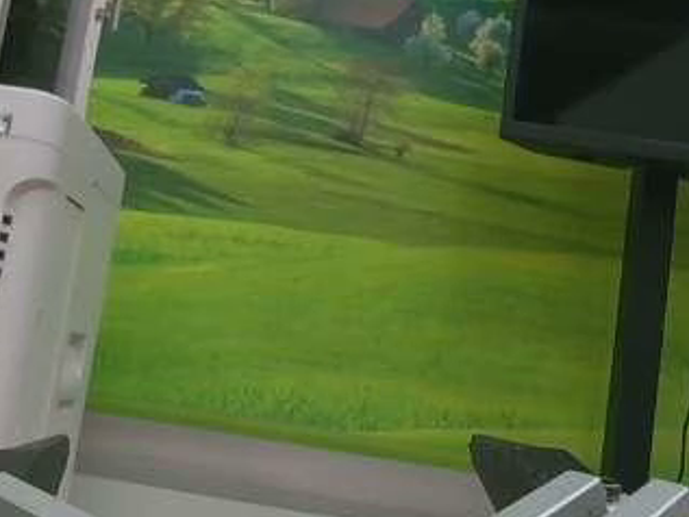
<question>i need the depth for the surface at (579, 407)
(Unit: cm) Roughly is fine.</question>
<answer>116 centimetres</answer>
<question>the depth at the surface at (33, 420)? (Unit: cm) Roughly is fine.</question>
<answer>70 centimetres</answer>
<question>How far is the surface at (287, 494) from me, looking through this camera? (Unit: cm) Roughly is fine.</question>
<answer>113 centimetres</answer>
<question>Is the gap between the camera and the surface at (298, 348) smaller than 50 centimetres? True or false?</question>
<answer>false</answer>
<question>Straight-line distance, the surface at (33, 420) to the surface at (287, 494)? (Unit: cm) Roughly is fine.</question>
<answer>50 centimetres</answer>
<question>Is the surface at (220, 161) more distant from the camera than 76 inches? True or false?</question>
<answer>false</answer>
